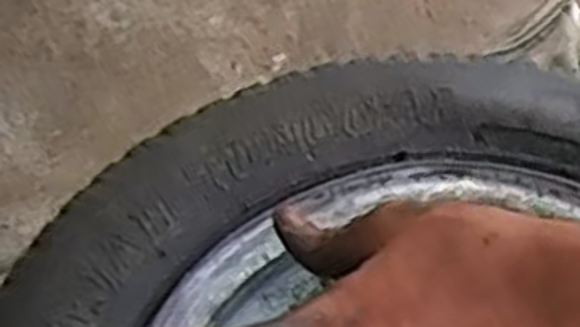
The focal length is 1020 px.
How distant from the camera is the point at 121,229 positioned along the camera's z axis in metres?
0.53

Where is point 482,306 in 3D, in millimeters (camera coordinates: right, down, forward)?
(69, 51, 360)

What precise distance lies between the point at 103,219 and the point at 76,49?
994mm

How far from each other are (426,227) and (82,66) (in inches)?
44.95

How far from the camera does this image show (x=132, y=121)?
1.41 m

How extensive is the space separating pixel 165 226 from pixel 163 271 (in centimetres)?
2.4

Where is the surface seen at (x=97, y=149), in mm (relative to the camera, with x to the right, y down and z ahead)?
(-256, -19, 1383)

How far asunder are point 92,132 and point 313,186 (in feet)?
2.94

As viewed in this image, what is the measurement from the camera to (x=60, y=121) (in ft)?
4.64

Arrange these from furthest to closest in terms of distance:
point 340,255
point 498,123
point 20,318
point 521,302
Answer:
1. point 498,123
2. point 20,318
3. point 340,255
4. point 521,302

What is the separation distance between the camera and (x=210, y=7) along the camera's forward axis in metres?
1.50

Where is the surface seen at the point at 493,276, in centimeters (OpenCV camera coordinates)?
(7.3, 4.0, 36.0)

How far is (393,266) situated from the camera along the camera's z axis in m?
0.37

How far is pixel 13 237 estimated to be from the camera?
1317 millimetres

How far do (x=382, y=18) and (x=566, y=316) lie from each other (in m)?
1.16

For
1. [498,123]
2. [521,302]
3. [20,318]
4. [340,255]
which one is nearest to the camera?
[521,302]

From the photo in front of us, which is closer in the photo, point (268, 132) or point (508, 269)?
point (508, 269)

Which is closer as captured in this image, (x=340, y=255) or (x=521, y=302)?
(x=521, y=302)

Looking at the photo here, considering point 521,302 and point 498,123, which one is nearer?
point 521,302

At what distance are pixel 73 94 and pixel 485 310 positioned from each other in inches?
45.09

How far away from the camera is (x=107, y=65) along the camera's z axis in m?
1.45

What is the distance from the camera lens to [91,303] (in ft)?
1.67

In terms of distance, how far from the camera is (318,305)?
14.28 inches
